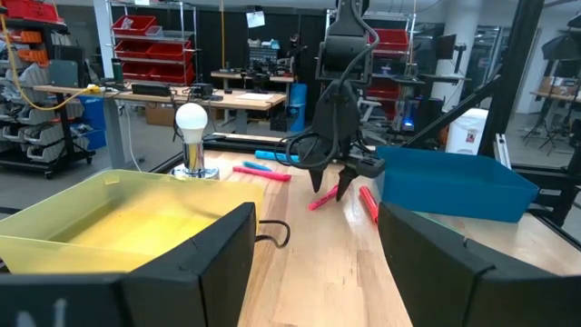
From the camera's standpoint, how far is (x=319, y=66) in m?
0.458

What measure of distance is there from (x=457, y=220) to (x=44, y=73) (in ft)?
9.357

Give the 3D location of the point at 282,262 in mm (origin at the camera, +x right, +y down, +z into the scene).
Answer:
(-13, 124, 379)

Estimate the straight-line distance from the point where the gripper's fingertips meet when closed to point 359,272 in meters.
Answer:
0.293

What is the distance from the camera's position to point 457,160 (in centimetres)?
65.9

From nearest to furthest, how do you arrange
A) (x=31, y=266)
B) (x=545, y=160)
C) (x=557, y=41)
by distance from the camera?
1. (x=31, y=266)
2. (x=545, y=160)
3. (x=557, y=41)

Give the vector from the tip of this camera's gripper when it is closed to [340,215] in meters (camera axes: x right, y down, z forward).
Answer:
(0.071, 0.065, 0.393)

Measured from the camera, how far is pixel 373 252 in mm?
411

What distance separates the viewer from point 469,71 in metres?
4.286

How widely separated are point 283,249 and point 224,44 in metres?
4.882

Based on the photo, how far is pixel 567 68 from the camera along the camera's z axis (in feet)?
14.935

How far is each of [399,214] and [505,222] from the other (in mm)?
548

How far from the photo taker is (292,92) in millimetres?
4484

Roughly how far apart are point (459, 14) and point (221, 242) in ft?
17.334

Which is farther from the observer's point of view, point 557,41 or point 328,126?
point 557,41

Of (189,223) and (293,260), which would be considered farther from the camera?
(189,223)

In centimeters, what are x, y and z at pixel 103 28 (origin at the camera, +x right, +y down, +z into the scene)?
(-299.8, -218.3, 460.8)

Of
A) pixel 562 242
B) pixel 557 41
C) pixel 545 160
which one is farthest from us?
pixel 557 41

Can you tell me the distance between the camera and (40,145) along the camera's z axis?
252.8cm

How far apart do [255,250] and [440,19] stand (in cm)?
498.0

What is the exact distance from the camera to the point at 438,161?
663mm

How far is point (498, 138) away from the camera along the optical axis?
69.6 centimetres

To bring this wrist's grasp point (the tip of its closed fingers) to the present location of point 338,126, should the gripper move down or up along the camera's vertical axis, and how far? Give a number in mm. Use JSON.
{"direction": "up", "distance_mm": 75}

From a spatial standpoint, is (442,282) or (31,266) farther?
(31,266)

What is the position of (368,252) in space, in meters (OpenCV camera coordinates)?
(0.104, 0.120, 0.409)

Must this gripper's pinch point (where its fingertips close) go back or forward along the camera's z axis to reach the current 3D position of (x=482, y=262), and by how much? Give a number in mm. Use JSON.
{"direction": "back", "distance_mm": 47}

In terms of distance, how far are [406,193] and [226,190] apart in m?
0.310
